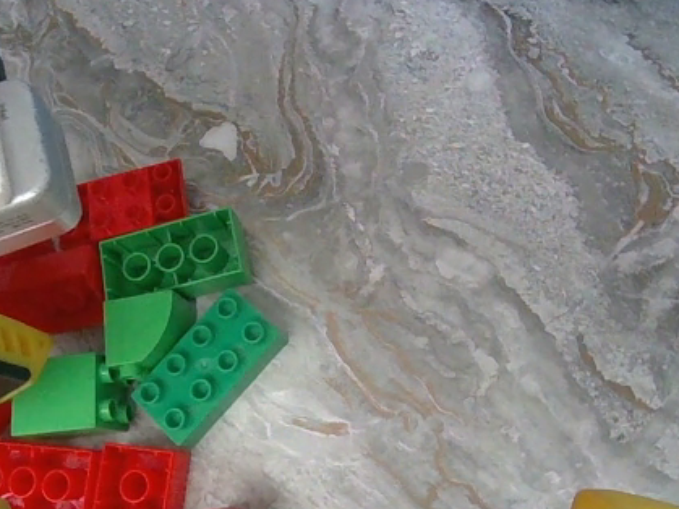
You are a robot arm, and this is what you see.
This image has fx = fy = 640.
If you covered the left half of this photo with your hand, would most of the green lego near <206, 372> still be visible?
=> no
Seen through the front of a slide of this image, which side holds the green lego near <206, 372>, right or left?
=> left
